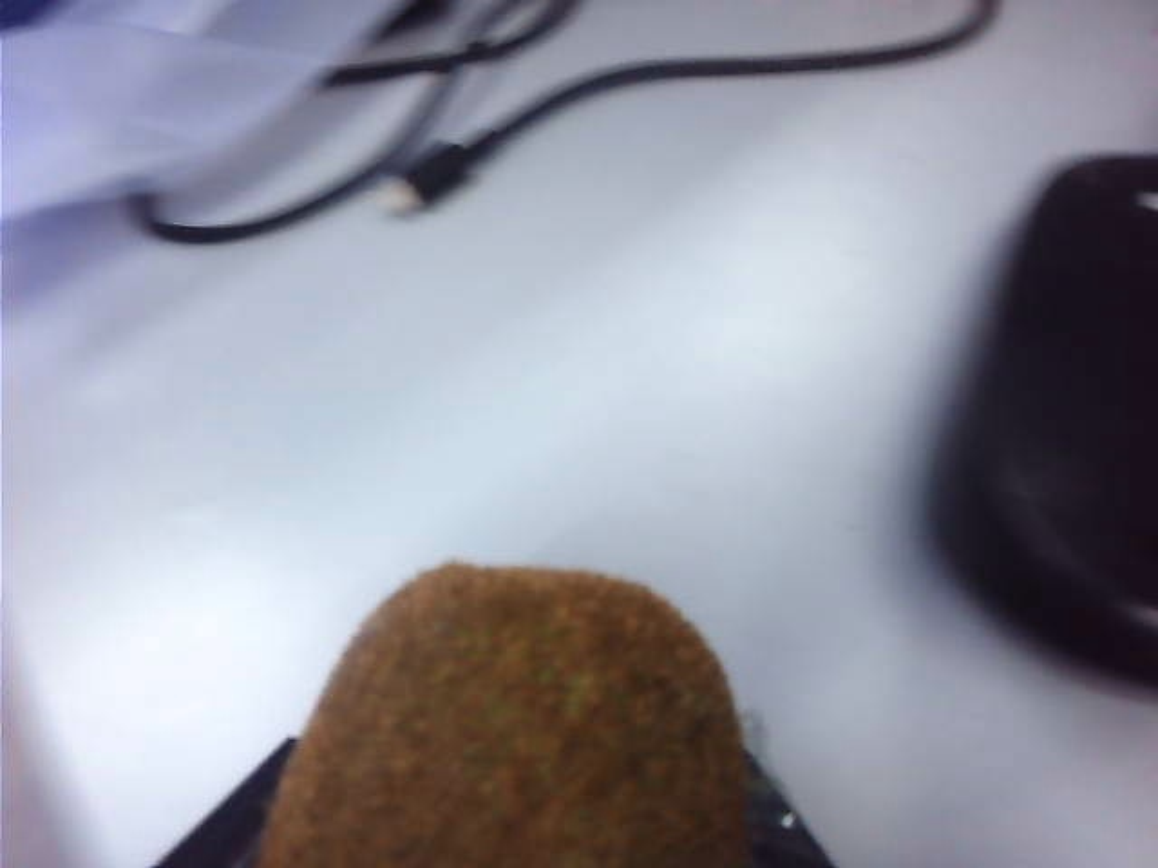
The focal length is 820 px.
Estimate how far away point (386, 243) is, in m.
0.209
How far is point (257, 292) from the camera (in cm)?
20.6
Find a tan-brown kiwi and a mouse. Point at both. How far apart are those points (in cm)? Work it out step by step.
Tan-brown kiwi: pixel (525, 718), depth ≈ 7.3 cm
Mouse: pixel (1046, 469), depth ≈ 10.5 cm
Gap across the image ≈ 6.7 cm
Depth gap = 10.5 − 7.3 = 3.2 cm
Straight-line distance = √(gap across the image² + depth gap²) = √(6.7² + 3.2²) = 7.4 cm
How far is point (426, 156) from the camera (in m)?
0.215
